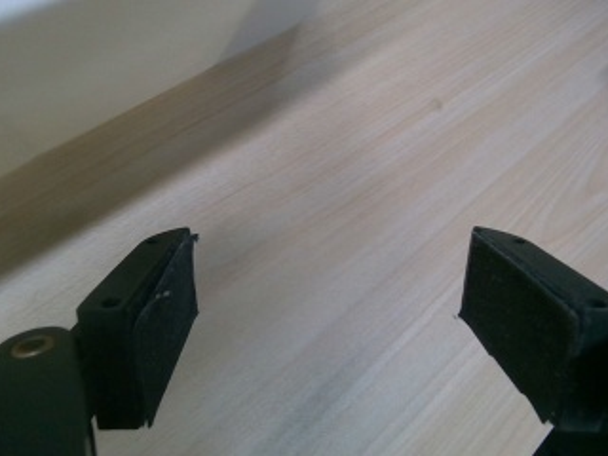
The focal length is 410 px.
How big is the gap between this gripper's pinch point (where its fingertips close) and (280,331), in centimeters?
4.0

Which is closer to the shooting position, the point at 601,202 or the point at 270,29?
the point at 270,29

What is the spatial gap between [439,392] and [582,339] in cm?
11.1

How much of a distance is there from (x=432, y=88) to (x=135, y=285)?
14.8 centimetres

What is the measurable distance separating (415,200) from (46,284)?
5.14 inches

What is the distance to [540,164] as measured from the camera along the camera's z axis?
0.647 ft

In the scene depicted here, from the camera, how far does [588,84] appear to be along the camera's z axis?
0.708 ft

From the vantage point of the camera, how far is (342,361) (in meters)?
0.15

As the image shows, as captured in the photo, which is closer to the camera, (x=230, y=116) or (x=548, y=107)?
(x=230, y=116)

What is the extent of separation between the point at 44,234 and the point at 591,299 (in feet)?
0.42

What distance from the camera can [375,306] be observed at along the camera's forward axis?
155 mm

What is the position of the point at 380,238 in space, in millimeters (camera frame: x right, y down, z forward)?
(29, 4, 158)

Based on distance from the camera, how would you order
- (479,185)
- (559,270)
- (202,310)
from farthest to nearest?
(479,185) → (202,310) → (559,270)

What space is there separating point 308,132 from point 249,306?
65 millimetres

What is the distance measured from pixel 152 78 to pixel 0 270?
0.07 metres

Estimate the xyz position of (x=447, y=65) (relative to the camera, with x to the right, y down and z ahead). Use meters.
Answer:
(0.061, -0.069, 0.177)

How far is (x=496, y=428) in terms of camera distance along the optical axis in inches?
6.99

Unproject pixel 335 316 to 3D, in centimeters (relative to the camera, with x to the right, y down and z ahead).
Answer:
(1.1, 3.2, 14.8)

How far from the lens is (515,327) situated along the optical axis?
0.08m

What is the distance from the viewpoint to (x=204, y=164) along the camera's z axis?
0.433 ft

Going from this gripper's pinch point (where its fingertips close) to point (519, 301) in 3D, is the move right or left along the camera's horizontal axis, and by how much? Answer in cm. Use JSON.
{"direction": "right", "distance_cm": 3.6}

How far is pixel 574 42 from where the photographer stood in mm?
213

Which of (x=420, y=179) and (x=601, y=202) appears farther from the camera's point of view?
(x=601, y=202)

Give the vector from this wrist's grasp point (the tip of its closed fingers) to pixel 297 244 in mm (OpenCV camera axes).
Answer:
(-8, -2, 30)

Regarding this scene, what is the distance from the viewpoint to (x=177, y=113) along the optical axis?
0.13 meters

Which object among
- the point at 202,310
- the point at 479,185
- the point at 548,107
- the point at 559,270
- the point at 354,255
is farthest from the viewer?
the point at 548,107

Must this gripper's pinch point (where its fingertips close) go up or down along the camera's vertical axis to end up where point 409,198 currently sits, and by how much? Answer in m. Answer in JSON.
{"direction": "up", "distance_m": 0.019}
